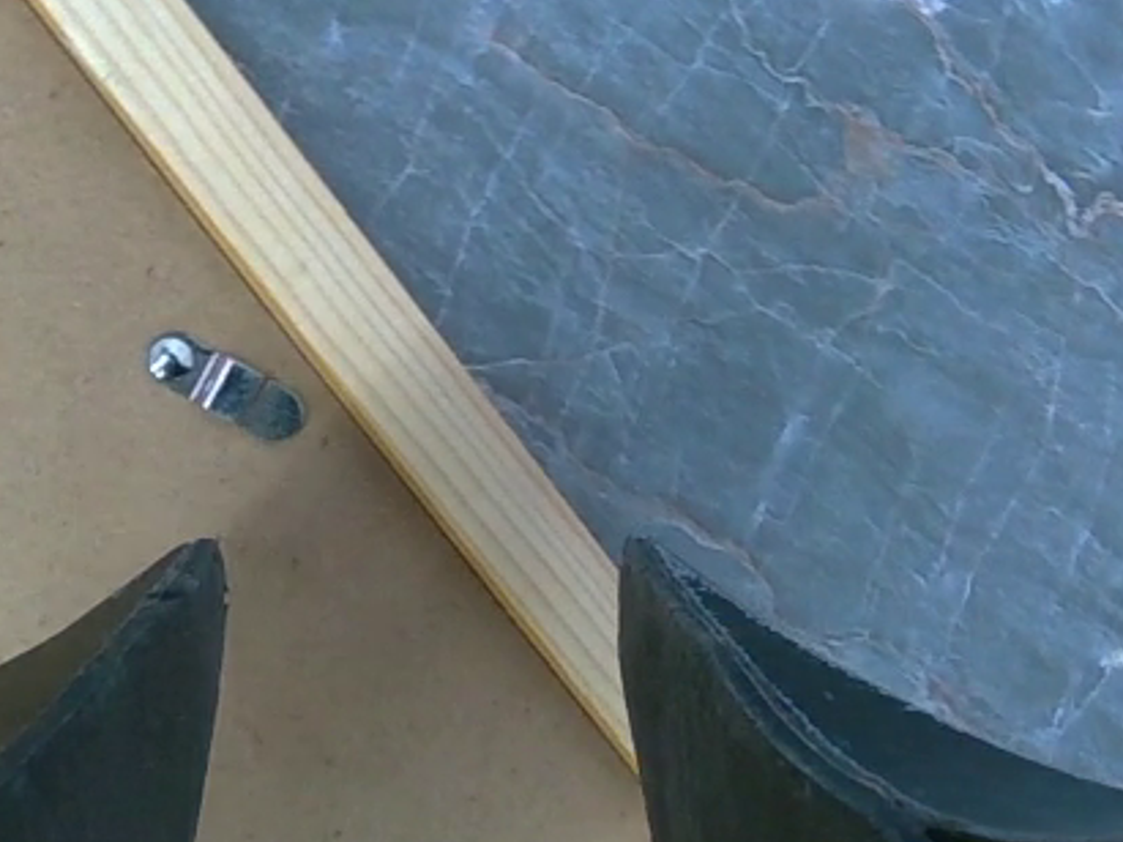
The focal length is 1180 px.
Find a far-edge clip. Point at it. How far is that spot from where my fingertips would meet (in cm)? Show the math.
Where the fingertips would meet: pixel (419, 564), depth ≈ 14.9 cm
Far-edge clip: pixel (225, 386), depth ≈ 16.2 cm
Forward = object depth − fingertip depth = 16.2 − 14.9 = 1.3 cm
Right of the fingertips ≈ -2.7 cm
Down from the fingertips ≈ -2.3 cm
Total distance = √(forward² + right² + down²) = √(1.3² + (-2.7)² + (-2.3)²) = 3.8 cm
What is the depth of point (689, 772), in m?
0.11
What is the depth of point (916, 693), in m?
0.20
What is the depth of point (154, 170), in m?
0.16
